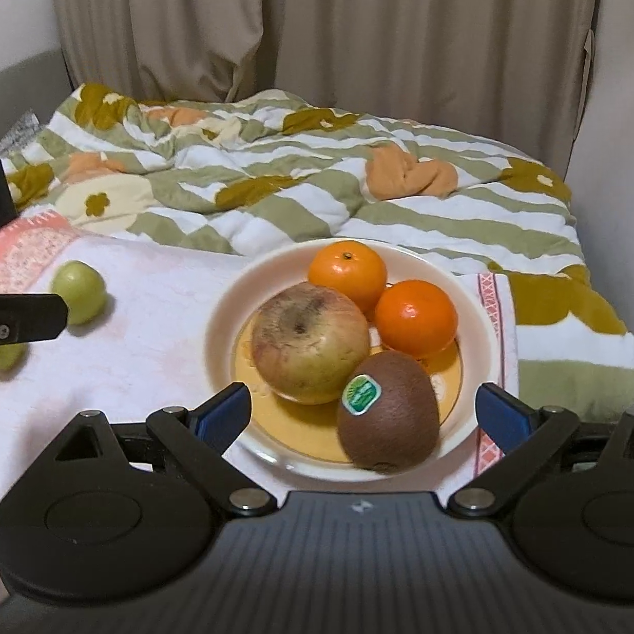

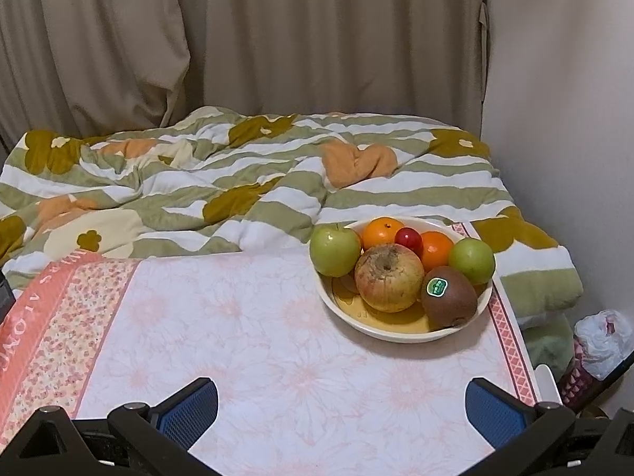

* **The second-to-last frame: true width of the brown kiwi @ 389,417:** 5.0 centimetres
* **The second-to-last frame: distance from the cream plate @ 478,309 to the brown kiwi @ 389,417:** 13.1 centimetres
